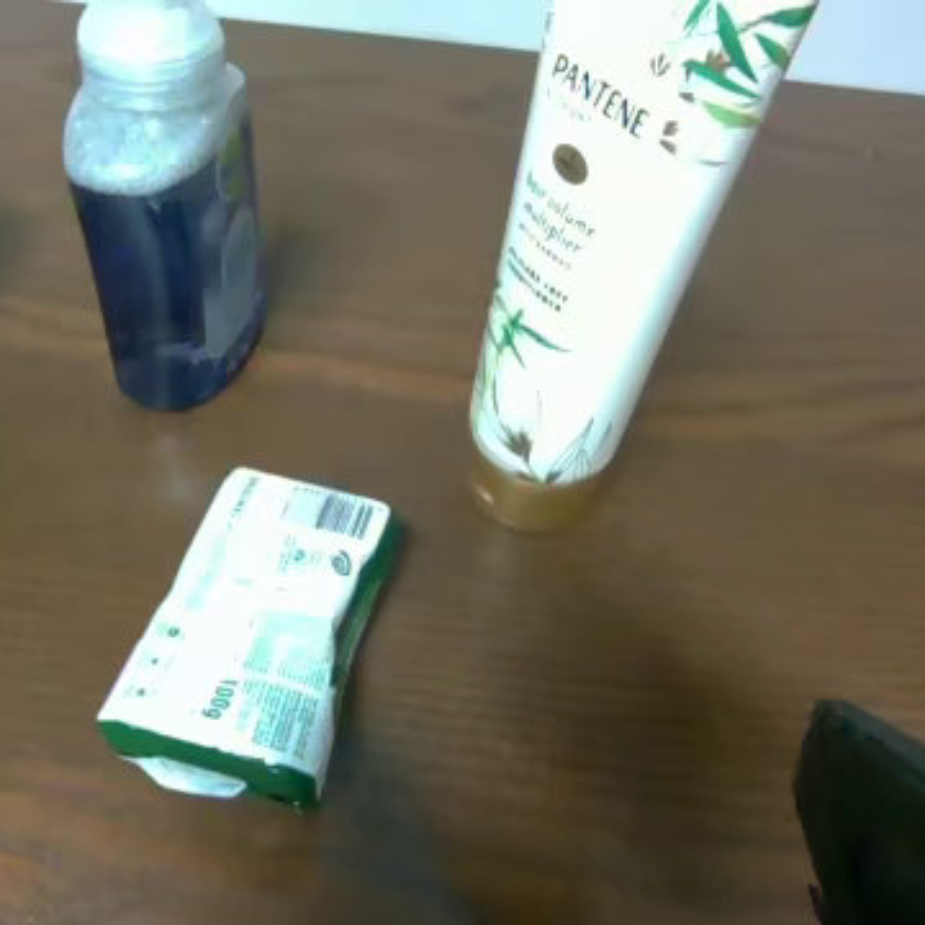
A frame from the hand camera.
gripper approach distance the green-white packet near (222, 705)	8 centimetres
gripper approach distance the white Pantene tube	11 centimetres
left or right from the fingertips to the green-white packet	left
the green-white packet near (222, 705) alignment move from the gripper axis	4 centimetres left, 6 centimetres down
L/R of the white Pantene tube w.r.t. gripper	right
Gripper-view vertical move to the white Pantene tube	up
